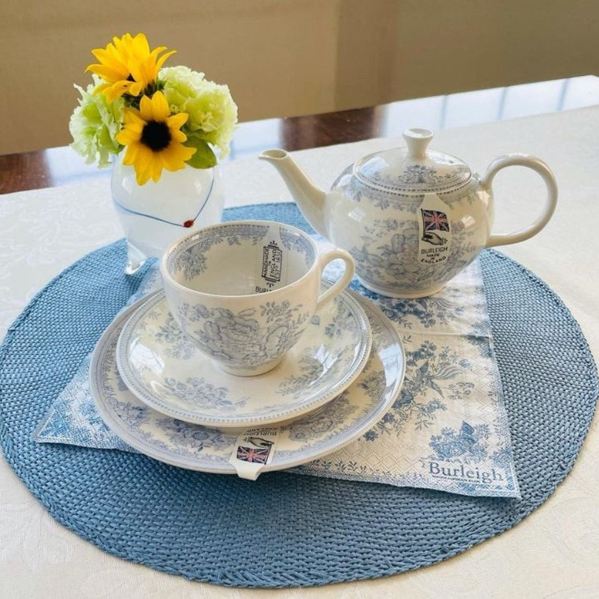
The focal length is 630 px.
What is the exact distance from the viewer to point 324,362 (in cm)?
56

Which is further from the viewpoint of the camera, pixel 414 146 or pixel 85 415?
pixel 414 146

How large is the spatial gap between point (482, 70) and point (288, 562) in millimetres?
2716

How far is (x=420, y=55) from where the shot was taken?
261 centimetres

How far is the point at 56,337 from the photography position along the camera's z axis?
628 mm

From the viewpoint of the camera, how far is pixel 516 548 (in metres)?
0.42

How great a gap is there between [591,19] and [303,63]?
4.20 ft

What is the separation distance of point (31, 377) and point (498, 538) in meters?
0.42

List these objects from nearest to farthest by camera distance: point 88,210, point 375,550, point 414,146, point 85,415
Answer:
point 375,550 < point 85,415 < point 414,146 < point 88,210

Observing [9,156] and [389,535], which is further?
[9,156]

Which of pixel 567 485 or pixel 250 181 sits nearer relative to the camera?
pixel 567 485

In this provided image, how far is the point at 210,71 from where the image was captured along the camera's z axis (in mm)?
2240

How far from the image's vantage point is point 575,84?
142 cm

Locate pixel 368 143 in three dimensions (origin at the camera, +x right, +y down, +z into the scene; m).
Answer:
(0.12, -0.28, 1.13)

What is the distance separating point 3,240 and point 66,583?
55 centimetres

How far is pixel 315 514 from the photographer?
1.45ft

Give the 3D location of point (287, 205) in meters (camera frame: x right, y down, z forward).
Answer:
(-0.02, -0.13, 0.89)

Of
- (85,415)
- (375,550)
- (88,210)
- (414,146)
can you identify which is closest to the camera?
(375,550)

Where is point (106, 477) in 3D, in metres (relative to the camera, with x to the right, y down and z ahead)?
(-0.14, 0.13, 0.47)

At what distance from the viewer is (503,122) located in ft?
3.92

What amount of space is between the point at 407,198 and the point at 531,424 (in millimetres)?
244

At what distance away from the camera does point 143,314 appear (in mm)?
592

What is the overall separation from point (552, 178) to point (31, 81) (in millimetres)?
1856
